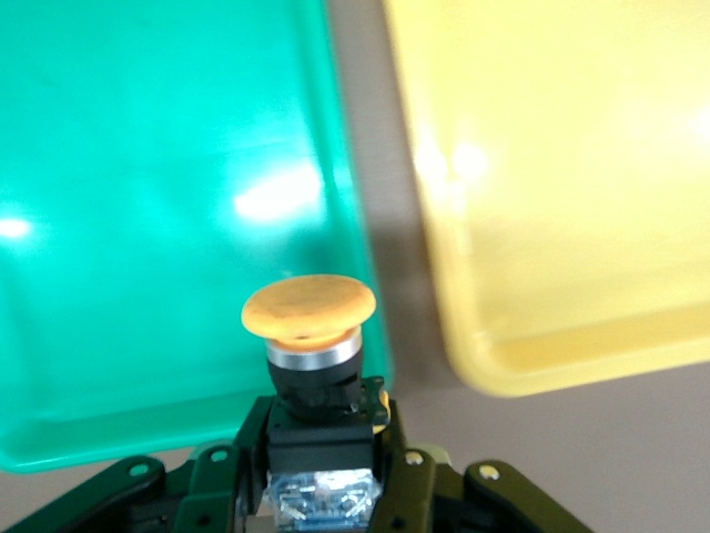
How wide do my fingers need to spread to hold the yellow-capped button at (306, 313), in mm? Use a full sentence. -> The true width of the yellow-capped button at (306, 313) is 39 millimeters.
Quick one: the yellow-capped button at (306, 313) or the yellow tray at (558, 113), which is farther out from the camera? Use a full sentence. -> As for the yellow tray at (558, 113) and the yellow-capped button at (306, 313), the farther away is the yellow tray.
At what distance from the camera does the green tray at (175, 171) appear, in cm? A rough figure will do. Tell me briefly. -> The green tray at (175, 171) sits 26 centimeters from the camera.
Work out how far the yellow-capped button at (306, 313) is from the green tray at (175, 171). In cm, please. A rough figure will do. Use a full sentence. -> A string stretched from the yellow-capped button at (306, 313) to the green tray at (175, 171) would measure 18 centimeters.
